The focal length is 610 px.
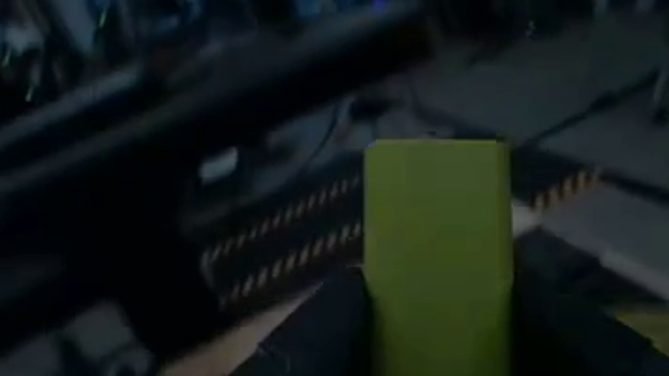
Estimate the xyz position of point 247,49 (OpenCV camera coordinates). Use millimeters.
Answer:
(-104, -168, 750)

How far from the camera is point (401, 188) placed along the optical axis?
9.8 cm

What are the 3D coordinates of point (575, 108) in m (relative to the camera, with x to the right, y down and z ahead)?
(1.110, -0.366, 2.715)

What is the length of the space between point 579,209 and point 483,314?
2074mm

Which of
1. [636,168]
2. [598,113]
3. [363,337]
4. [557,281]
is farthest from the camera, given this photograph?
[598,113]

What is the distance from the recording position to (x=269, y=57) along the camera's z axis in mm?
659

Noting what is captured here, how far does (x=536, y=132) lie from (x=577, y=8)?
1578 mm

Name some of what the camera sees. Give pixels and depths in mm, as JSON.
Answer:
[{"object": "yellow-green block", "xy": [436, 279], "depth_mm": 93}]

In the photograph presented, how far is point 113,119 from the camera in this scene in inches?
24.25

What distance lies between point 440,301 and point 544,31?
166.75 inches

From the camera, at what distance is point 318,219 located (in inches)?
109.97

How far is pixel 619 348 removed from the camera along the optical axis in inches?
2.77

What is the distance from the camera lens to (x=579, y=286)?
0.33m

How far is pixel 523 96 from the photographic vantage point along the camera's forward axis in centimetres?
309.6

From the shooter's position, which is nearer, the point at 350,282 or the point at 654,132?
the point at 350,282

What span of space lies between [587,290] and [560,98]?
109.09 inches

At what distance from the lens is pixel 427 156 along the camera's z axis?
9.8 centimetres

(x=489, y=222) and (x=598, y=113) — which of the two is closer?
(x=489, y=222)
